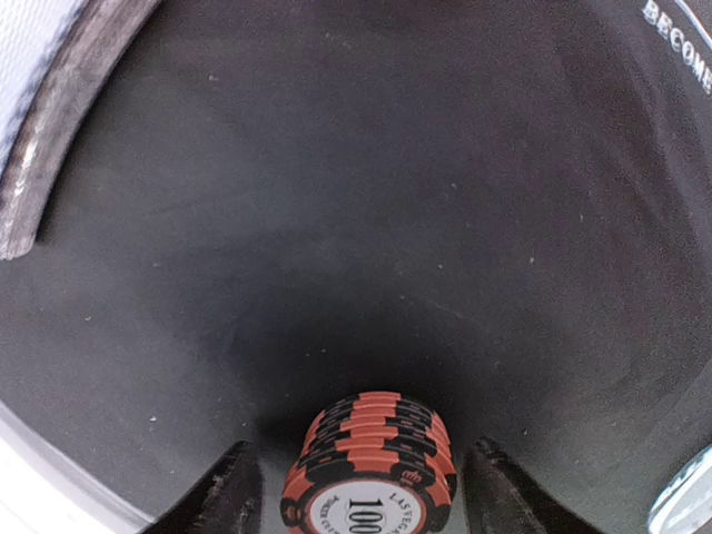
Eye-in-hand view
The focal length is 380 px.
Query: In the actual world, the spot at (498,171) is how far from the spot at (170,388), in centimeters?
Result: 10.4cm
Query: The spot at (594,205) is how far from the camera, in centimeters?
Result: 8.4cm
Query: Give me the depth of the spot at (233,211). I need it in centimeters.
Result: 8.5cm
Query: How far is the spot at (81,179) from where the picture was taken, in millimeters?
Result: 83mm
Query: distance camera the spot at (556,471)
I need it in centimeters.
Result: 10.0cm
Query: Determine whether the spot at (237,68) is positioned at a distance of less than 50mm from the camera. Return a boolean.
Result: false
